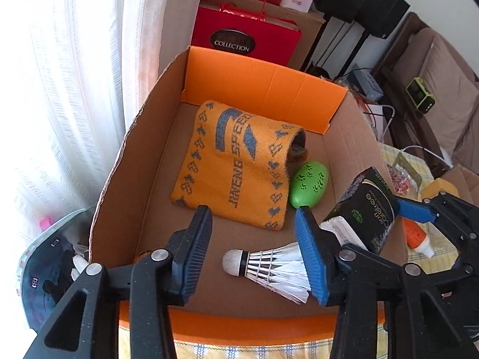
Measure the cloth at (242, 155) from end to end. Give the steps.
Physical span ≈ 11.6 cm
Edge pixels: (224, 217), (255, 115)
Span in the image = √((255 - 224)² + (217 - 115)²) = 107 px
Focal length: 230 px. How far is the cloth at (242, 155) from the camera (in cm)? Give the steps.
Depth = focal length × physical span / span in the image = 230 × 11.6 / 107 = 24.9 cm
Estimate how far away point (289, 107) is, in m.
0.335
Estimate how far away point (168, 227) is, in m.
0.217
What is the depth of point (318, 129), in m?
0.364
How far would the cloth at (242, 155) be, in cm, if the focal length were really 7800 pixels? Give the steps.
Depth = focal length × physical span / span in the image = 7800 × 11.6 / 107 = 845.6 cm
